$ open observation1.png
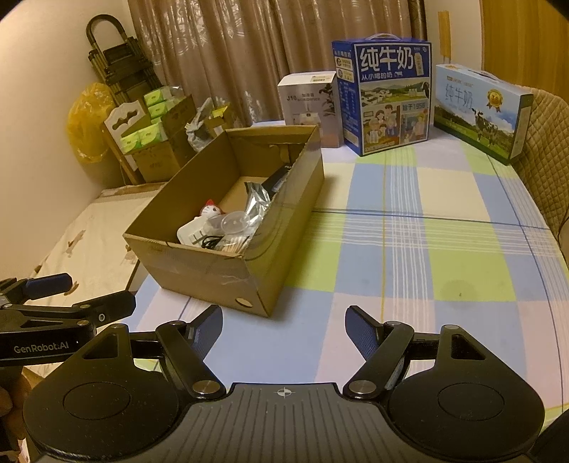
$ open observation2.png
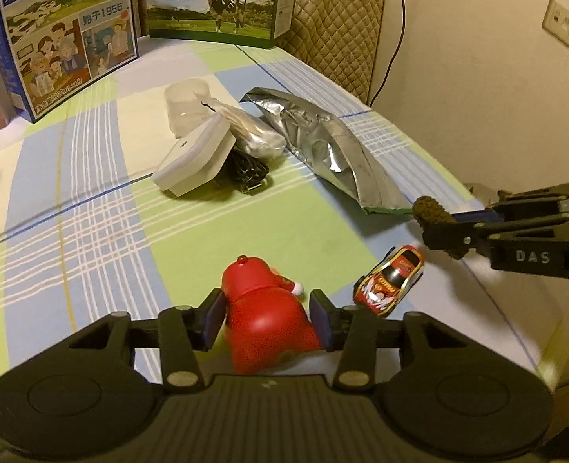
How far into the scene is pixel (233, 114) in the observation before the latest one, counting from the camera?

Approx. 121.1 cm.

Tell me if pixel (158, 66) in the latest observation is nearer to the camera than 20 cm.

No.

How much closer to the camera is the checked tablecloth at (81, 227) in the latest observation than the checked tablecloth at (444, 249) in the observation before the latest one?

17.4 cm.

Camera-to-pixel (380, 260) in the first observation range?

Approx. 39.2 cm.

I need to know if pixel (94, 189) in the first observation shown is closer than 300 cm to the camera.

Yes.

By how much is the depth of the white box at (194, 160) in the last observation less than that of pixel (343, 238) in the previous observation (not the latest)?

24.4 cm.

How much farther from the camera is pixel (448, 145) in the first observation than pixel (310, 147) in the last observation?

33.2 cm.

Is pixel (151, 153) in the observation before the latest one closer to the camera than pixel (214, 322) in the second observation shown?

No.

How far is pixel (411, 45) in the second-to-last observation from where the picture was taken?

Approx. 41.4 cm.

